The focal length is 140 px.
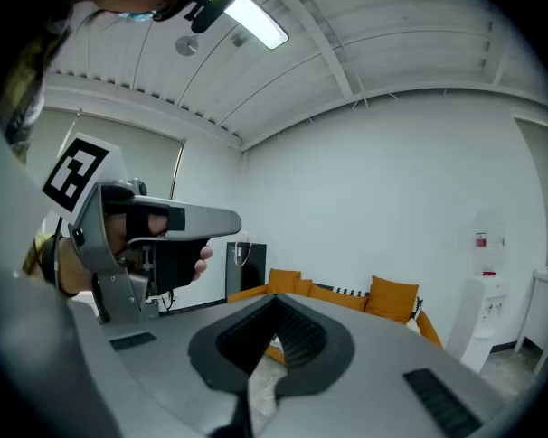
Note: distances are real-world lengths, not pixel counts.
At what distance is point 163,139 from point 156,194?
799 mm

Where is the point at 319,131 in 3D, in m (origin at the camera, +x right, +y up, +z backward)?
(0.557, 1.094, -1.491)

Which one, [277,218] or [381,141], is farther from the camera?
[277,218]

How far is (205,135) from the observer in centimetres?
185.3

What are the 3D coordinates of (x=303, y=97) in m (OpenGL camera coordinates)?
(0.350, 1.505, -1.363)

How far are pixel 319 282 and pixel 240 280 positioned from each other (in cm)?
84.6

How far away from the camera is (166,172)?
1544 millimetres

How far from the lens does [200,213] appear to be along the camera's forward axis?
11.9cm

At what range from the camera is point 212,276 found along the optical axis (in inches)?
67.24

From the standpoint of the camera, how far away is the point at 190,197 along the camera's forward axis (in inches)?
65.60

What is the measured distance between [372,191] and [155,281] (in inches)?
56.52

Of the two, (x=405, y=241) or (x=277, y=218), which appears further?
(x=277, y=218)

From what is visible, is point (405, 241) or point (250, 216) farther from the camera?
point (250, 216)

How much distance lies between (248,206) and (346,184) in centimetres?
141.1

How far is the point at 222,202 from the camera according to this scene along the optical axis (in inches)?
78.29

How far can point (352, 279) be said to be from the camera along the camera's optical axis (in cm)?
107.2

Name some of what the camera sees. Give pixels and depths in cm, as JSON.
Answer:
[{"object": "sofa", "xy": [387, 300], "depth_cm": 72.4}]

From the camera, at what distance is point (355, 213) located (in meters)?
1.148
